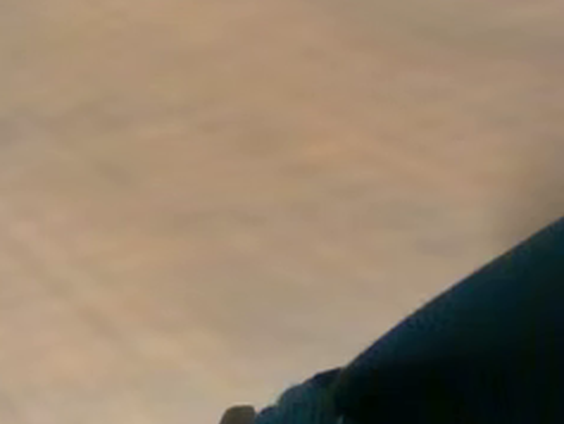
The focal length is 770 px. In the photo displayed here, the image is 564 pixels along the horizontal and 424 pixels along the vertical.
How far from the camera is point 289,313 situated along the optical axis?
17.3 centimetres

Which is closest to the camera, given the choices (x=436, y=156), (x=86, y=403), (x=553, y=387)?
(x=553, y=387)

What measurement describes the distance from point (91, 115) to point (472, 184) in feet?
0.360

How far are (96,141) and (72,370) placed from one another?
0.200ft

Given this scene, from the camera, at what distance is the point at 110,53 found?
21.8cm

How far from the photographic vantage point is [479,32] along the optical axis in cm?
16.7

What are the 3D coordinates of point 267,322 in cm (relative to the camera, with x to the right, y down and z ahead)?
(-0.3, 2.5, 17.4)

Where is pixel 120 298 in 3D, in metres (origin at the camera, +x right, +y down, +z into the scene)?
(-0.040, 0.022, 0.195)

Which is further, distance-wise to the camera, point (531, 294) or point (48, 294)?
point (48, 294)

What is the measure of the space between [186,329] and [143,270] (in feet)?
0.067

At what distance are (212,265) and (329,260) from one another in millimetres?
30

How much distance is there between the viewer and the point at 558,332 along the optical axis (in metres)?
0.147

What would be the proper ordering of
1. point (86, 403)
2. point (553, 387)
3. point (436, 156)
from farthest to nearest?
1. point (86, 403)
2. point (436, 156)
3. point (553, 387)

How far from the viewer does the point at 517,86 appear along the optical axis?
16.0 centimetres

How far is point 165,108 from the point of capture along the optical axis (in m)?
0.203

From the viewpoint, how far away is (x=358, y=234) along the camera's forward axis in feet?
0.556

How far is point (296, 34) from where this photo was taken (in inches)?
7.47

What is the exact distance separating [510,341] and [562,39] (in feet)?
0.207

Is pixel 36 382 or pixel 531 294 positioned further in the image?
pixel 36 382

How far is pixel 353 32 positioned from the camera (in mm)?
182

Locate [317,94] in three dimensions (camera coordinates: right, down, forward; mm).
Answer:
(9, -28, 183)

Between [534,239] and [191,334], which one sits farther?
[191,334]

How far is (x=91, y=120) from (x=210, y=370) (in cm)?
8.0
